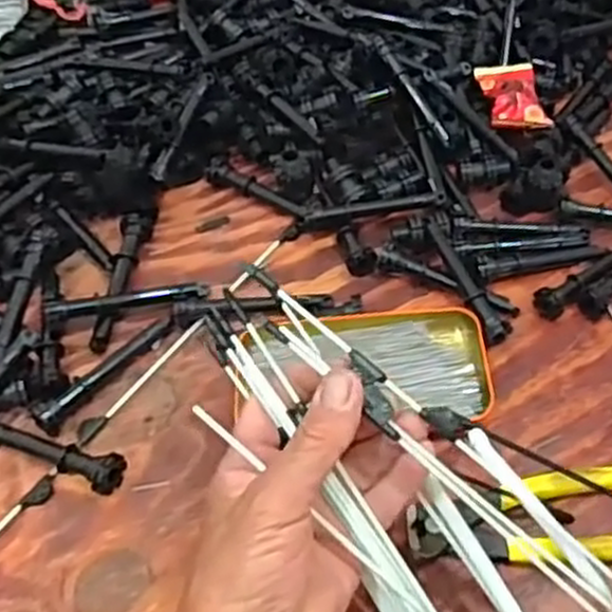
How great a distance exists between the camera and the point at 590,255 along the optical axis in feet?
1.76

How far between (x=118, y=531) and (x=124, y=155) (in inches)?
9.35

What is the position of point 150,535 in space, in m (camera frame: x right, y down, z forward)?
(-0.078, 0.118, 0.459)

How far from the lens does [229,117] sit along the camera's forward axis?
608 millimetres

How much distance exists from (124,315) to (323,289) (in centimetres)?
12.5

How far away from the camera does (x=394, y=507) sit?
0.37 m

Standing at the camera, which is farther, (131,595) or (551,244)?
(551,244)

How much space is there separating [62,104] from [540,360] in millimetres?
400

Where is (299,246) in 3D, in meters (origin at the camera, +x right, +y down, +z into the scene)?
(-0.003, -0.041, 0.561)

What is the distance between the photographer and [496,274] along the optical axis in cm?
52.7

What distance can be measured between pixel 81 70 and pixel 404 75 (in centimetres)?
25.5

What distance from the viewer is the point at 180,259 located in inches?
22.33

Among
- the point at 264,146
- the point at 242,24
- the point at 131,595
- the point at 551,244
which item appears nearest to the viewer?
the point at 131,595

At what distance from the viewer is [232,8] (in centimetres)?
68.6

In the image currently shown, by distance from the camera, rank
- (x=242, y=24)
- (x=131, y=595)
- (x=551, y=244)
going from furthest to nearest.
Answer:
(x=242, y=24)
(x=551, y=244)
(x=131, y=595)

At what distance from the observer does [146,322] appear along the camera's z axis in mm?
539

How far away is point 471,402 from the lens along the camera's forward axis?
47.4cm

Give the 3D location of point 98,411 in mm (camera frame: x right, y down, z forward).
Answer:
(-115, 58, 498)

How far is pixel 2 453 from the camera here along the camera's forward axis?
49.3 cm

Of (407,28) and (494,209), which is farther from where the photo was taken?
(407,28)

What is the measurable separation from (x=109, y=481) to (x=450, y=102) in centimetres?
34.2

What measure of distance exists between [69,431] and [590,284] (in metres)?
0.32

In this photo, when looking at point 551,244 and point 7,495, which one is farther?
point 551,244
